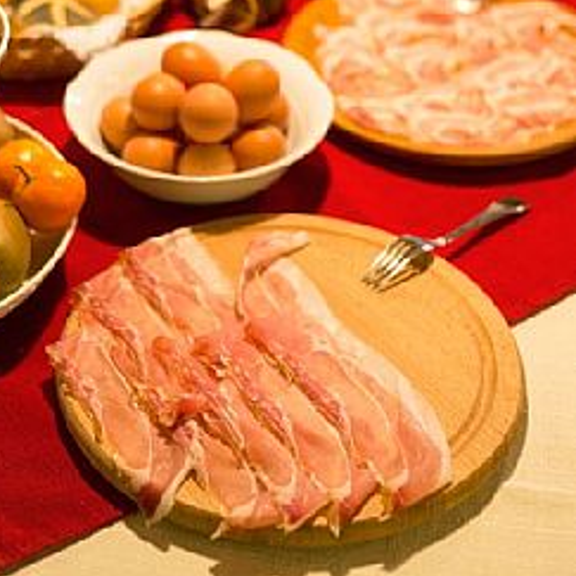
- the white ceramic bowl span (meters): 0.21
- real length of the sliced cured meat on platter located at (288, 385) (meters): 0.32
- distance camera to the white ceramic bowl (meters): 1.56
